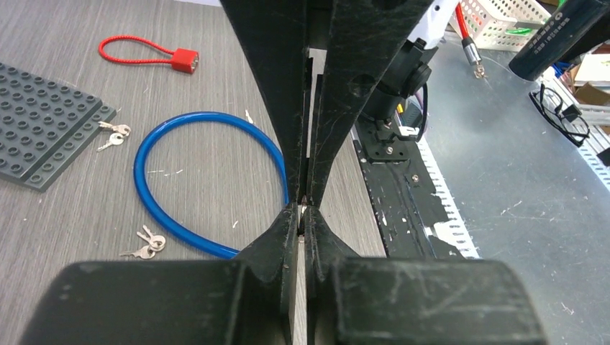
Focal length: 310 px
Going by depth from the camera, is the spot at pixel (516, 106) the nearer one relative to the spot at pixel (215, 169)?
Answer: No.
the depth at the spot at pixel (169, 54)?
Answer: Around 48.0 cm.
Checking: how far is the spot at pixel (181, 215) from my camera right now?
Answer: Around 34.4 cm.
What distance is the spot at pixel (502, 144) from the camera at?
Answer: Around 54.7 cm.
Say whether the spot at pixel (70, 236) is located less than 13 cm from the camera that shot this.
Answer: No.
How far into the scene is the spot at pixel (303, 61), counting from the camera?
Answer: Around 9.2 cm.
